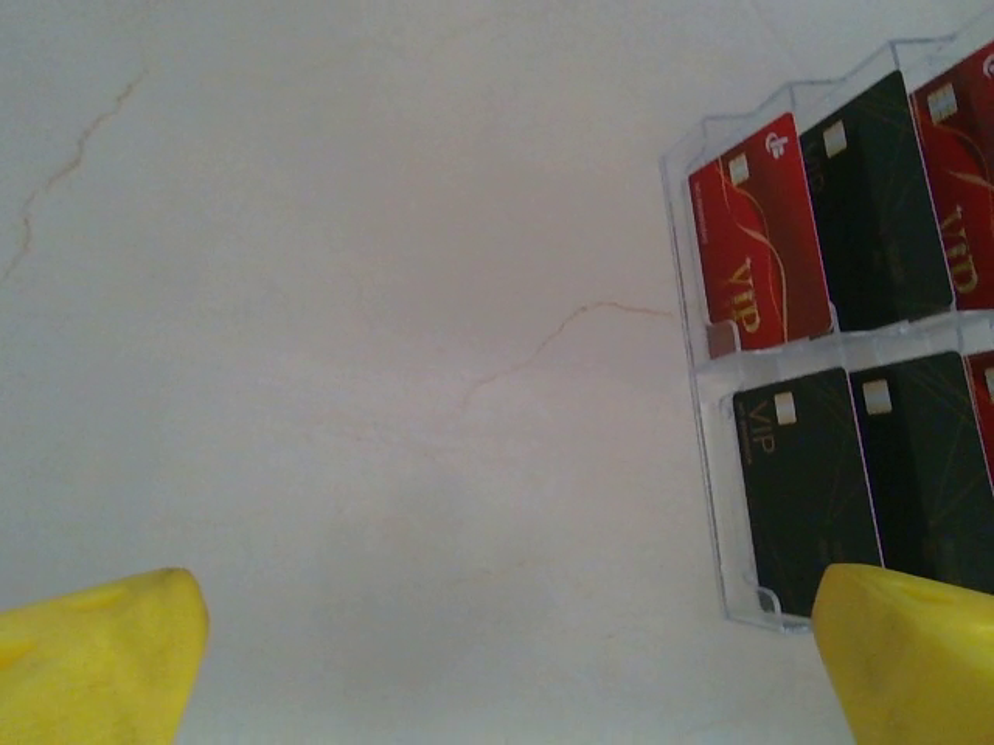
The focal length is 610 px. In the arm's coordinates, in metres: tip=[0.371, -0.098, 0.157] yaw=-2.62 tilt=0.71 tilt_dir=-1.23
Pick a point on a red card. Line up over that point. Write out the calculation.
Red card: pixel (757, 239)
Going straight down, the gripper lands at: (452, 555)
Error right in the image ≈ 0.115 m
Error up in the image ≈ 0.116 m
Image right, in the arm's axes = (cos(yaw), sin(yaw)) = (cos(-2.62), sin(-2.62)) = (-0.867, -0.498)
Image up, in the arm's axes = (-sin(yaw), cos(yaw)) = (0.498, -0.867)
Move = error right × image right + error up × image up = 0.115 × (-0.867, -0.498) + 0.116 × (0.498, -0.867) = (-0.042, -0.158) m
Target = tip + move = (0.371, -0.098) + (-0.042, -0.158) = (0.329, -0.256) m
Length of the move = √((-0.042)² + (-0.158)²) = 0.163 m
Lined up before the move (within 0.02 m)? 0.163 ≥ 0.02, so no
